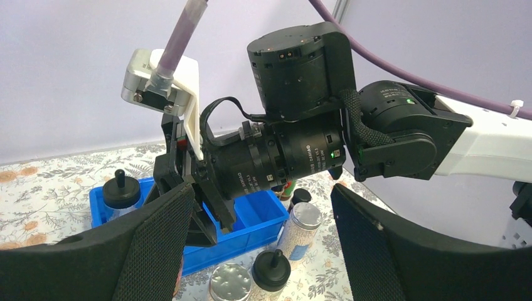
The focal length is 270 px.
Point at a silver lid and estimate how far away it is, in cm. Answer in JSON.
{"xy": [229, 285], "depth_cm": 35.6}
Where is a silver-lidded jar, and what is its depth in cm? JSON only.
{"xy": [303, 222], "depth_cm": 48.1}
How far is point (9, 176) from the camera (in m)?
0.58
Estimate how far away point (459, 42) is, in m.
0.66
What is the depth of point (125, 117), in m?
0.72
